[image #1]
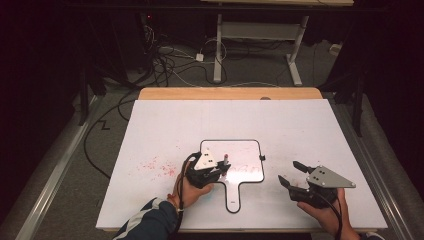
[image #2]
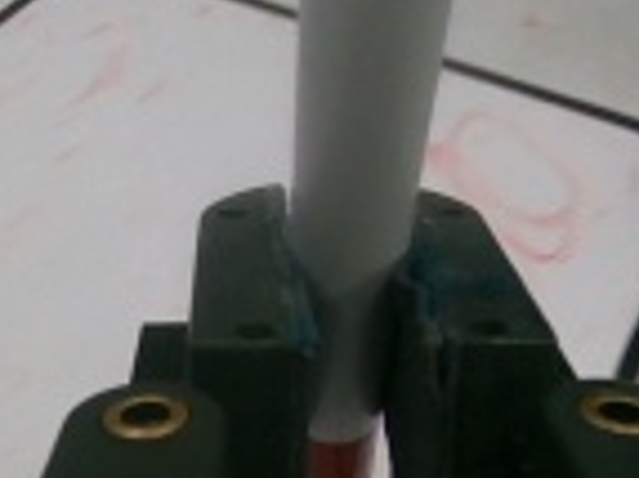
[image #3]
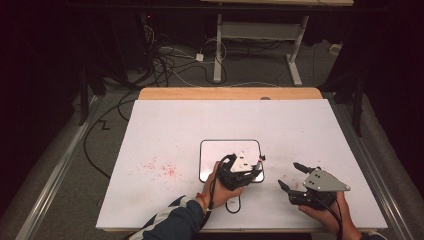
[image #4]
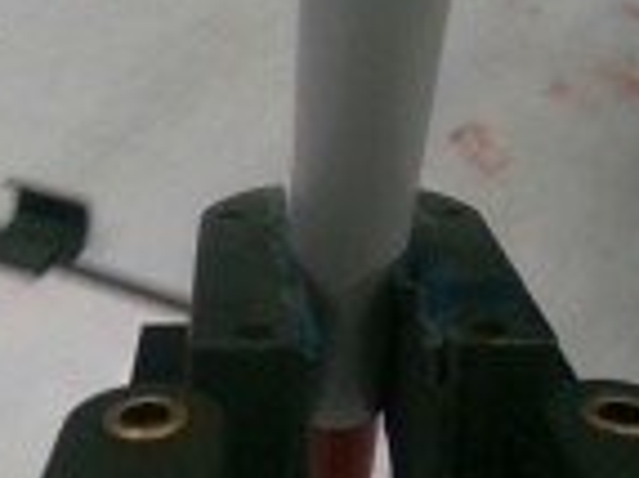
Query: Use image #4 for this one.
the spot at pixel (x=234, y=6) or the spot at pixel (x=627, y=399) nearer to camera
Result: The spot at pixel (x=627, y=399)
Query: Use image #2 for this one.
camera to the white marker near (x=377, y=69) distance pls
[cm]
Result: Around 8.4 centimetres
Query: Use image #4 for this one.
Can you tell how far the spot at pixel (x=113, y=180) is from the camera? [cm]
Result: Around 19.4 centimetres
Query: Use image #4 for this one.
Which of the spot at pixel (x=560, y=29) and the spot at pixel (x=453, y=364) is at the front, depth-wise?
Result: The spot at pixel (x=453, y=364)
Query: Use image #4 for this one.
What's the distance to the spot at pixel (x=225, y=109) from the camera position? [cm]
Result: Around 21.1 centimetres
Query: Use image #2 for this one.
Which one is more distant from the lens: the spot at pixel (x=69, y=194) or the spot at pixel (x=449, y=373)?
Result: The spot at pixel (x=69, y=194)
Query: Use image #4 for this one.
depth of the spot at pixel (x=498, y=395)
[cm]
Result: Around 8.1 centimetres
